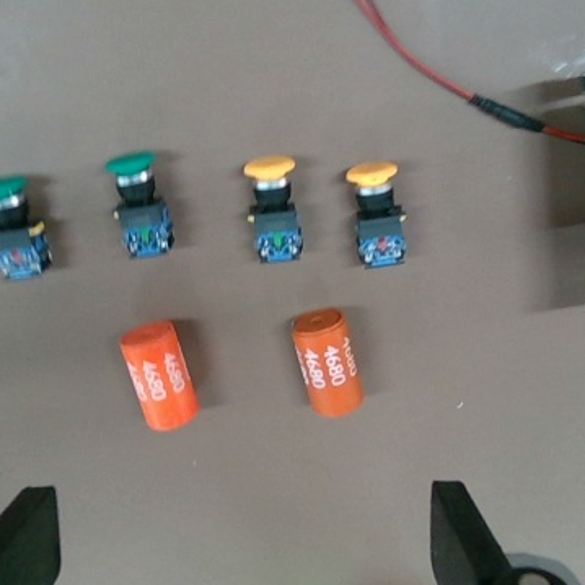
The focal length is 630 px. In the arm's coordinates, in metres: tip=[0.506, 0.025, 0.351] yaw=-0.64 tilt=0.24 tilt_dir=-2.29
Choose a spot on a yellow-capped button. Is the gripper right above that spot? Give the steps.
Yellow-capped button: at (263, 170)
Spot straight below the gripper: (282, 198)
Error right in the picture ≈ -0.013 m
Error up in the picture ≈ 0.023 m
Picture right, in the arm's axes = (cos(yaw), sin(yaw)) = (cos(-0.64), sin(-0.64)) = (0.802, -0.597)
Picture up, in the arm's axes = (-sin(yaw), cos(yaw)) = (0.597, 0.802)
Move = error right * picture right + error up * picture up = -0.013 * (0.802, -0.597) + 0.023 * (0.597, 0.802) = (0.003, 0.026) m
Target = tip + move = (0.506, 0.025) + (0.003, 0.026) = (0.509, 0.051) m
Distance to move = sqrt(0.003^2 + 0.026^2) = 0.026 m
Lined up (within 0.02 m)? 0.026 >= 0.02, so no
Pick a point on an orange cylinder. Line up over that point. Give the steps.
Orange cylinder: at (150, 349)
Spot straight below the gripper: (282, 198)
Error right in the picture ≈ -0.107 m
Error up in the picture ≈ -0.118 m
Picture right, in the arm's axes = (cos(yaw), sin(yaw)) = (cos(-0.64), sin(-0.64)) = (0.802, -0.597)
Picture up, in the arm's axes = (-sin(yaw), cos(yaw)) = (0.597, 0.802)
Move = error right * picture right + error up * picture up = -0.107 * (0.802, -0.597) + (-0.118) * (0.597, 0.802) = (-0.156, -0.031) m
Target = tip + move = (0.506, 0.025) + (-0.156, -0.031) = (0.350, -0.006) m
Distance to move = sqrt((-0.156)^2 + (-0.031)^2) = 0.159 m
Lined up before the move (within 0.02 m)? 0.159 >= 0.02, so no
